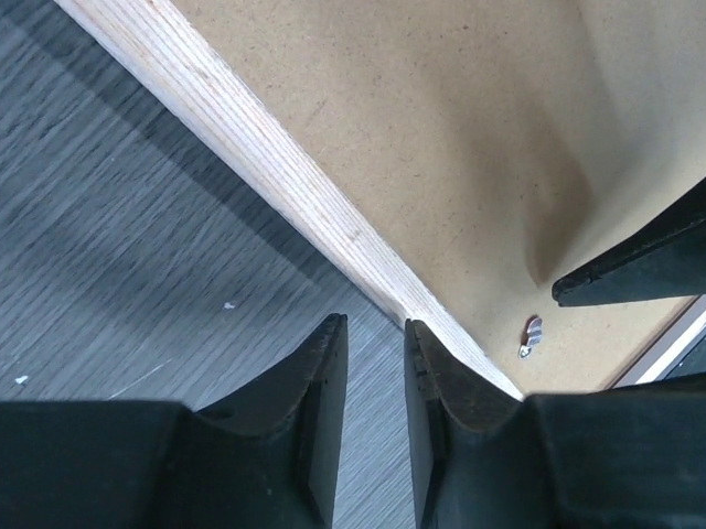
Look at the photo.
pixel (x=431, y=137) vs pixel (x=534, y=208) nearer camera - pixel (x=431, y=137)
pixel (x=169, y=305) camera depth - 13.9 cm
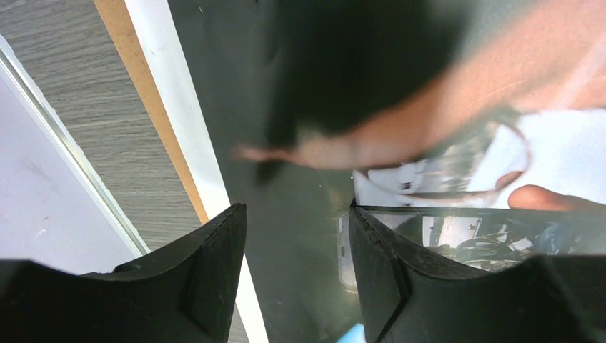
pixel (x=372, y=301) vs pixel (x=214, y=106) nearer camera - pixel (x=372, y=301)
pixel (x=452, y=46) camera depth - 9.9 cm
